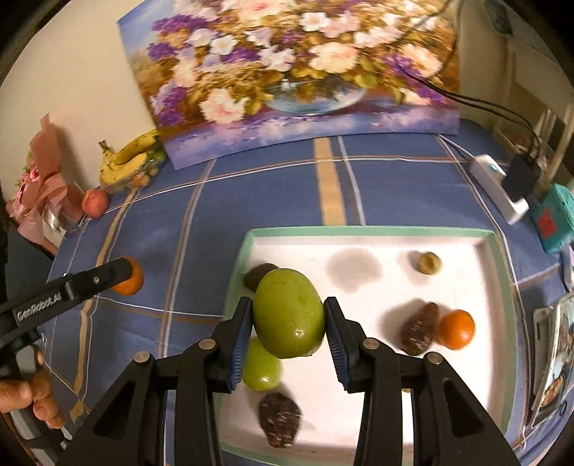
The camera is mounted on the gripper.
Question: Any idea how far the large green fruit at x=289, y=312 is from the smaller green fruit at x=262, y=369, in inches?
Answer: 4 inches

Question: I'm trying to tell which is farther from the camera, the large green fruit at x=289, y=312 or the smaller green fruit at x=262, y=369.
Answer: the smaller green fruit

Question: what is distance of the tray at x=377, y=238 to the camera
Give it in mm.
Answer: 219 millimeters

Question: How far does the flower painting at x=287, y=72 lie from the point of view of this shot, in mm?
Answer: 266 millimeters

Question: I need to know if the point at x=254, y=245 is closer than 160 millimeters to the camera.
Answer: no

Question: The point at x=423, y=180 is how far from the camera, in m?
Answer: 0.26 meters

